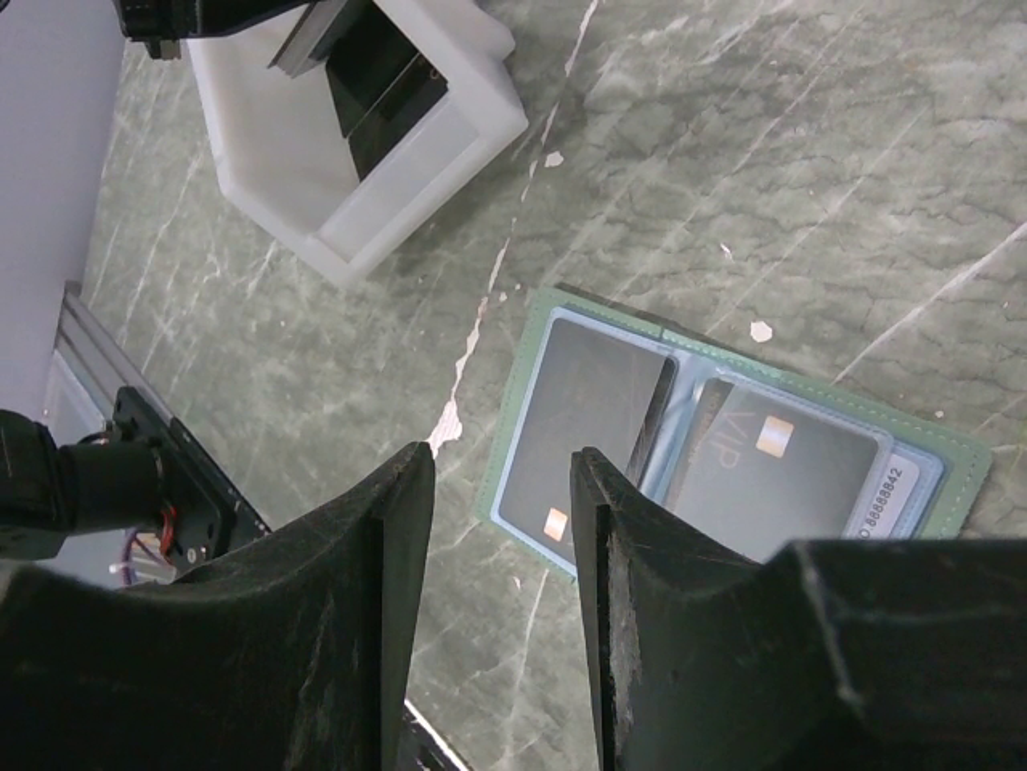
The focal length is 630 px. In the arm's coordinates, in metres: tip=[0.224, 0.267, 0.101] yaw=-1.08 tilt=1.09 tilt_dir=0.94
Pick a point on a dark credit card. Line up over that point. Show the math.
Dark credit card: pixel (600, 389)
Spot straight below the gripper: (678, 440)
Gap right in the image ≈ -0.029 m
Gap up in the image ≈ 0.018 m
Image right, in the arm's axes = (cos(yaw), sin(yaw)) = (cos(-1.08), sin(-1.08)) = (0.471, -0.882)
Image up, in the arm's axes = (-sin(yaw), cos(yaw)) = (0.882, 0.471)
Move = gap right × image right + gap up × image up = -0.029 × (0.471, -0.882) + 0.018 × (0.882, 0.471) = (0.002, 0.034) m
Target = tip + move = (0.224, 0.267) + (0.002, 0.034) = (0.226, 0.301) m
Distance to move = √(0.002² + 0.034²) = 0.034 m
Lined up before the move (within 0.02 m)? 0.034 ≥ 0.02, so no
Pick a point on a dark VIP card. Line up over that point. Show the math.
Dark VIP card: pixel (767, 474)
Spot straight below the gripper: (678, 440)
Gap right in the image ≈ 0.030 m
Gap up in the image ≈ -0.010 m
Image right, in the arm's axes = (cos(yaw), sin(yaw)) = (cos(-1.08), sin(-1.08)) = (0.471, -0.882)
Image up, in the arm's axes = (-sin(yaw), cos(yaw)) = (0.882, 0.471)
Move = gap right × image right + gap up × image up = 0.030 × (0.471, -0.882) + (-0.010) × (0.882, 0.471) = (0.005, -0.031) m
Target = tip + move = (0.224, 0.267) + (0.005, -0.031) = (0.229, 0.236) m
Distance to move = √(0.005² + (-0.031)²) = 0.031 m
Lined up before the move (within 0.02 m)? 0.031 ≥ 0.02, so no
